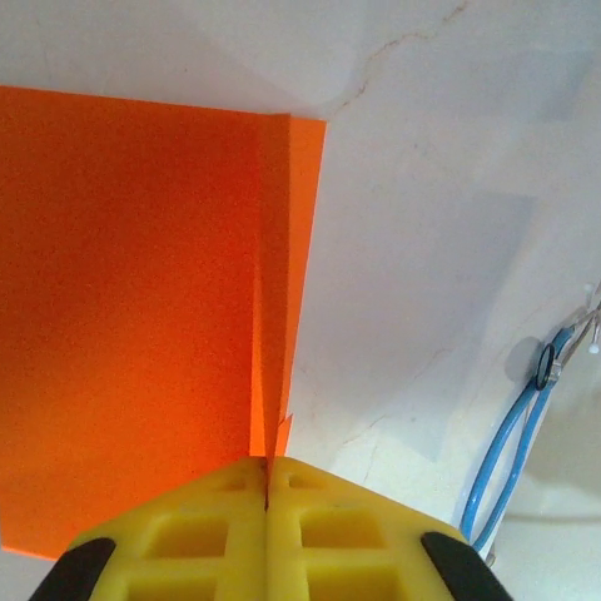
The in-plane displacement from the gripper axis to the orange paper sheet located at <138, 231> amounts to 2.8 centimetres left and 3.9 centimetres up.
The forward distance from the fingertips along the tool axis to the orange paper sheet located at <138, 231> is 3.4 centimetres.
